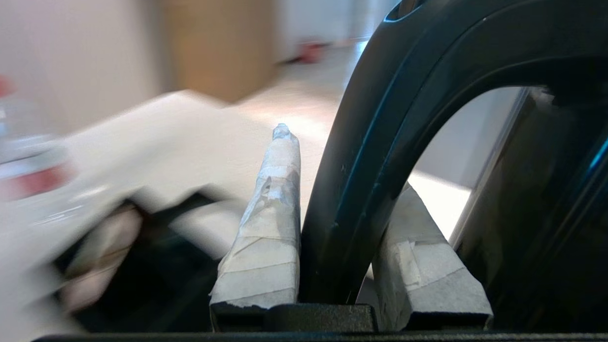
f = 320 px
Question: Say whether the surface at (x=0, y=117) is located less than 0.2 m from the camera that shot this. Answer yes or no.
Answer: no

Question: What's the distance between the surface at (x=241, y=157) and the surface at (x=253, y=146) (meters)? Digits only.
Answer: 0.05

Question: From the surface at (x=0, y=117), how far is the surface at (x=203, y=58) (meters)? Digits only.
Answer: 2.02

